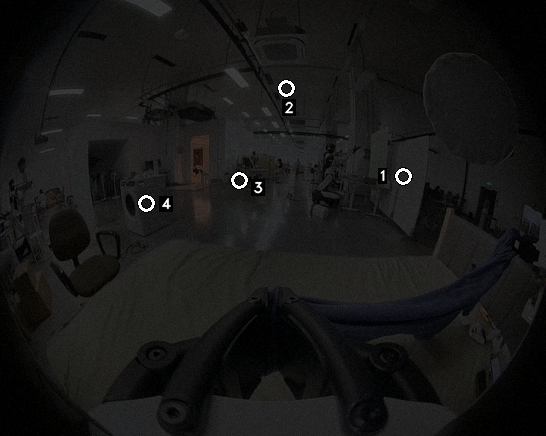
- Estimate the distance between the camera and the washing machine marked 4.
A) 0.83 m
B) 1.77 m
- B
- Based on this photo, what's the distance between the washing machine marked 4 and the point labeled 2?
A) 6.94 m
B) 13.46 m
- A
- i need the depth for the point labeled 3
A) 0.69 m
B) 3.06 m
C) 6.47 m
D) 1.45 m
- C
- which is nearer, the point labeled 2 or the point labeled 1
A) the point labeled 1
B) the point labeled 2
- A
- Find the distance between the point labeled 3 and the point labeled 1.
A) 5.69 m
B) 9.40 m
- A
